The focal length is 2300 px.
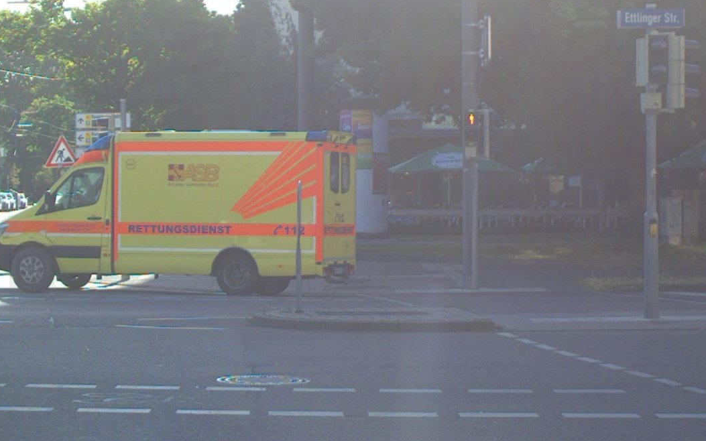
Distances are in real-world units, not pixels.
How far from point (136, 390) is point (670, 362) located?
17.4 ft

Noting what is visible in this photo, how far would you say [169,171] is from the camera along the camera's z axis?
38313 millimetres

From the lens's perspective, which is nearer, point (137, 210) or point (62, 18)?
point (137, 210)

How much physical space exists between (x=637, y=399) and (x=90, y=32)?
59.8 m

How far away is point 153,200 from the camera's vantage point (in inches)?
1505

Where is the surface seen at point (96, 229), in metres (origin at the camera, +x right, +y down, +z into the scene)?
(-4.35, 0.15, 38.79)

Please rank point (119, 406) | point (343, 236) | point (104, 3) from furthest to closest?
1. point (104, 3)
2. point (343, 236)
3. point (119, 406)

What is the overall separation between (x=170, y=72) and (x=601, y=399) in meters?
62.7

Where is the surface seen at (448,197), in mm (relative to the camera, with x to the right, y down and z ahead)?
(3226, -763, 77483)

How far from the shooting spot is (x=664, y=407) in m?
17.2

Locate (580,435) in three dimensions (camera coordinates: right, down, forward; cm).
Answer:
(152, 143, 1542)

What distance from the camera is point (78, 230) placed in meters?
38.9

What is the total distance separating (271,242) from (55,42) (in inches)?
1658

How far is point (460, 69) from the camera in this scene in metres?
45.8

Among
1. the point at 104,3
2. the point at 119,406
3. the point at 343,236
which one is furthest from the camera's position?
the point at 104,3

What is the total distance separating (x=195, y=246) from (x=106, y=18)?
38.6 m

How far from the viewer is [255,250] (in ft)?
125

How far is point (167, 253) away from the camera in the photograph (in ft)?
126

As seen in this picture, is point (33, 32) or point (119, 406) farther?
point (33, 32)

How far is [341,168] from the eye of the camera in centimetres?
3750

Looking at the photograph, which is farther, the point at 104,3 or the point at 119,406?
the point at 104,3

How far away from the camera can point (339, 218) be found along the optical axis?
122 ft

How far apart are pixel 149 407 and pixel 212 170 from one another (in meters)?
21.5
